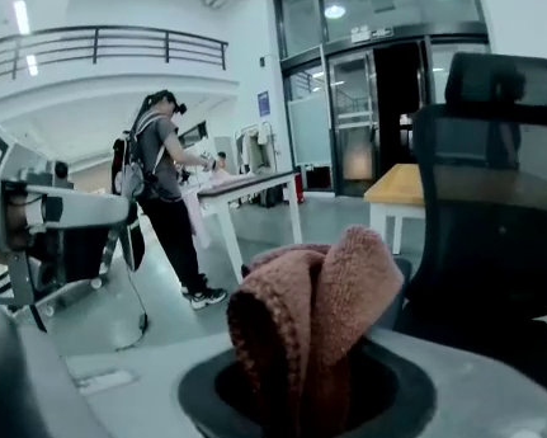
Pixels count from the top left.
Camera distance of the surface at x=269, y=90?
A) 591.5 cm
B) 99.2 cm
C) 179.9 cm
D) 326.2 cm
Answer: D
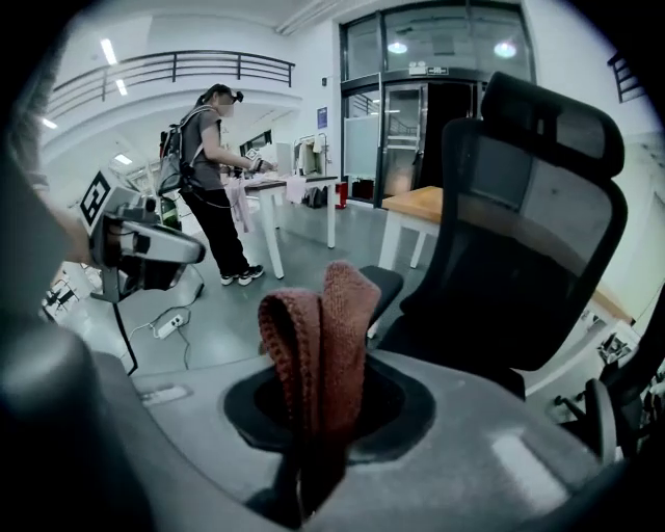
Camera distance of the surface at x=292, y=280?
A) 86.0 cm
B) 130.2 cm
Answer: B
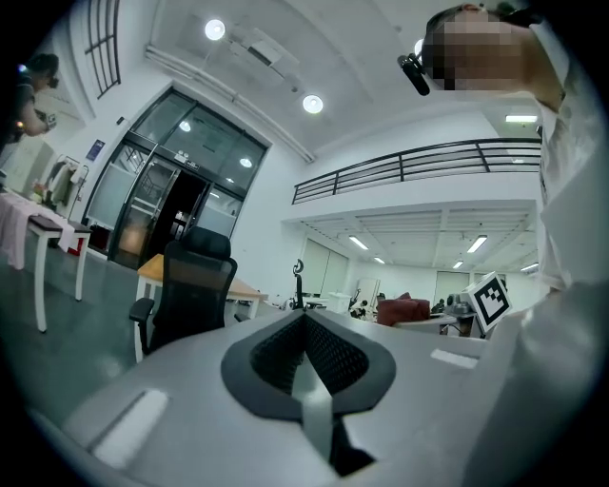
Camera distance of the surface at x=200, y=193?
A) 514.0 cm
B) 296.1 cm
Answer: B
